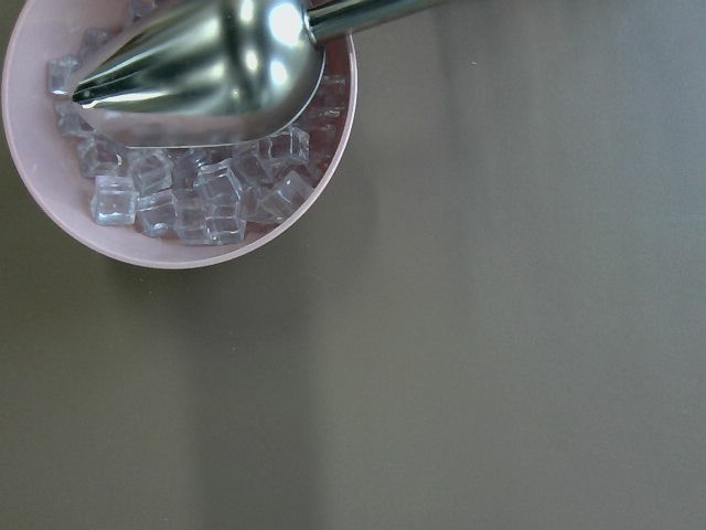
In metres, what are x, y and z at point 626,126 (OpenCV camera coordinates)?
(0.191, -0.096, 0.359)

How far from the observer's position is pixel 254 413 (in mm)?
370

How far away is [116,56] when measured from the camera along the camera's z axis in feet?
0.929

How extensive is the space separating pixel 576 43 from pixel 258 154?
0.240 metres

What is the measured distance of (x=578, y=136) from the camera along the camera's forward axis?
36.1 cm

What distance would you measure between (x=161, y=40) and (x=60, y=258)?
0.199m

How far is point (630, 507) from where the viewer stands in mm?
352

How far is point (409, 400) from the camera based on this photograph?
36.3 cm

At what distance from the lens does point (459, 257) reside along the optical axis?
36.4cm

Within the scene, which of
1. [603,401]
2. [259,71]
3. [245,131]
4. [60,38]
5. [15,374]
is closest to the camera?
[259,71]

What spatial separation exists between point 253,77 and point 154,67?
5.5 cm

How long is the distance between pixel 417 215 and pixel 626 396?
19.2 centimetres

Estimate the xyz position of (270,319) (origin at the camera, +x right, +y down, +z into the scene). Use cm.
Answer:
(-6.1, 4.1, 37.1)

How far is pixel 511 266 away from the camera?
1.185 feet

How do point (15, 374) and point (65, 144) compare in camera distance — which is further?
point (15, 374)

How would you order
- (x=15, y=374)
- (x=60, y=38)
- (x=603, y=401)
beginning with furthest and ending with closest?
1. (x=15, y=374)
2. (x=603, y=401)
3. (x=60, y=38)

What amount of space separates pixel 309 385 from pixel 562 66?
0.291 metres

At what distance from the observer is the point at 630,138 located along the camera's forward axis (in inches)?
14.11

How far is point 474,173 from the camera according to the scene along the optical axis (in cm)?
36.4

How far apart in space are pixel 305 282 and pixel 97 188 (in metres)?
0.147

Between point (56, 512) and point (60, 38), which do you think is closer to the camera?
point (60, 38)

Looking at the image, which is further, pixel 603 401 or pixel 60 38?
pixel 603 401

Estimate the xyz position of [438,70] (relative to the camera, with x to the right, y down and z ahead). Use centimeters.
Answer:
(6.1, -13.9, 36.8)
